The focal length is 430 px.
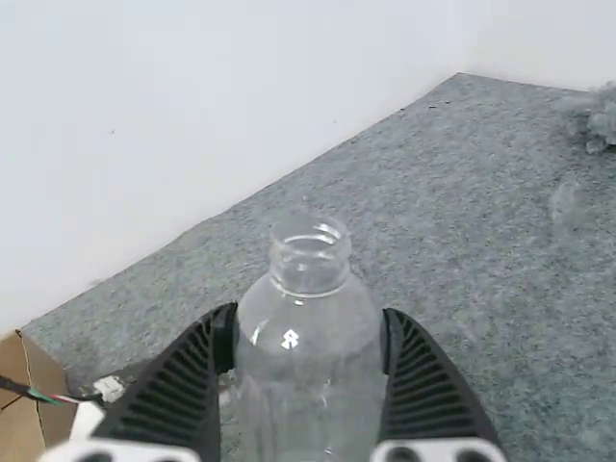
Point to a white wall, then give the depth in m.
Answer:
(193, 115), 0.458 m

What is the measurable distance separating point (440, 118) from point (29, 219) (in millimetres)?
452

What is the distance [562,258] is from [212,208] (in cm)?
36.0

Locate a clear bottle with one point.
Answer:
(308, 298)

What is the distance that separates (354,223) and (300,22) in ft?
0.77

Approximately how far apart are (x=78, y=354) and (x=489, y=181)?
15.67 inches

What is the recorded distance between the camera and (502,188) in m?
0.38

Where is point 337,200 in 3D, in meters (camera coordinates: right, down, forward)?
(0.021, -0.032, 0.449)

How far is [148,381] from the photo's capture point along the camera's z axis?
0.09 metres

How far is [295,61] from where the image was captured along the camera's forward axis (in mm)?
487

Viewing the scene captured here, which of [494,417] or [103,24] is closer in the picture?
[494,417]

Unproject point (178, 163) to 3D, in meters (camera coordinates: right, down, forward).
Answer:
(-0.149, -0.074, 0.469)

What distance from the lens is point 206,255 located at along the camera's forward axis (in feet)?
1.46

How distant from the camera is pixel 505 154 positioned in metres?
0.41

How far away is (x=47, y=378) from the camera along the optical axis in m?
0.32

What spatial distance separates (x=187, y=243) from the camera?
0.48 meters

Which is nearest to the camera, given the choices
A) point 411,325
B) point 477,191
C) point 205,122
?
point 411,325

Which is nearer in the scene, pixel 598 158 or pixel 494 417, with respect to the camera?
pixel 494 417

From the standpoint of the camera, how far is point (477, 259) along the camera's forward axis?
322 mm
